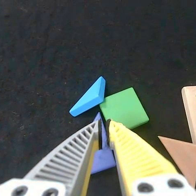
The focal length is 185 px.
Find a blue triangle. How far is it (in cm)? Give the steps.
Position in the image: (89, 98)
Opposite edges: (77, 115), (105, 84)
Span in the image = √((105 − 77)² + (115 − 84)²) = 42 px
Real span ≈ 3.9 cm
Depth = focal length × real span / span in the image = 185 × 3.9 / 42 = 17.2 cm
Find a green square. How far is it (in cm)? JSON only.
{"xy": [124, 108], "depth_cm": 16.7}
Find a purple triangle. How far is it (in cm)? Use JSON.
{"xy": [102, 158], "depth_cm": 14.9}
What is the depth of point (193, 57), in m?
0.201
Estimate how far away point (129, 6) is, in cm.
23.1
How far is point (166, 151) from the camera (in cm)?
16.2
